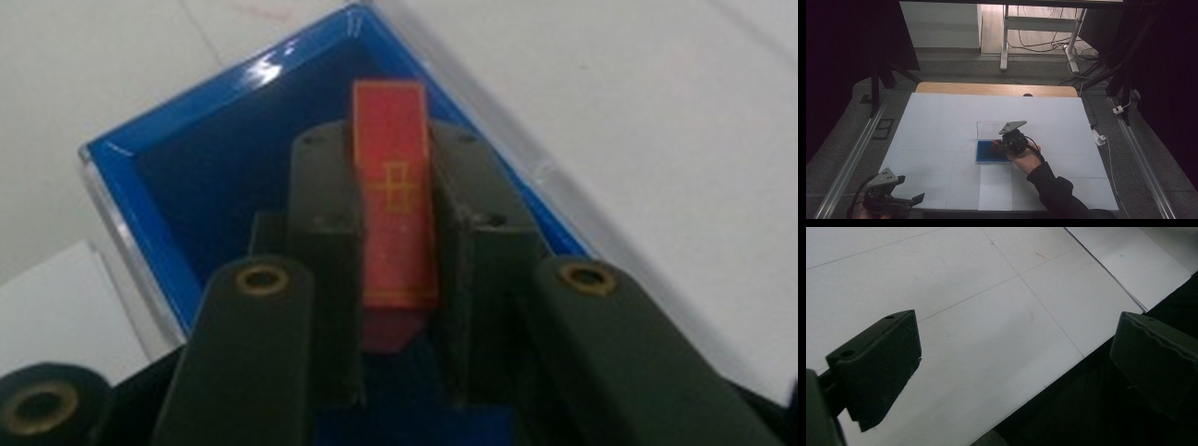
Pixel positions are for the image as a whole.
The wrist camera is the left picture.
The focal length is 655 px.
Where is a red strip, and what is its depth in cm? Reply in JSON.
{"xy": [391, 208], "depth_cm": 9.1}
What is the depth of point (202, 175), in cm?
15.6
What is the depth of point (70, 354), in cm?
15.1
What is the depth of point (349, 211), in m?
0.082
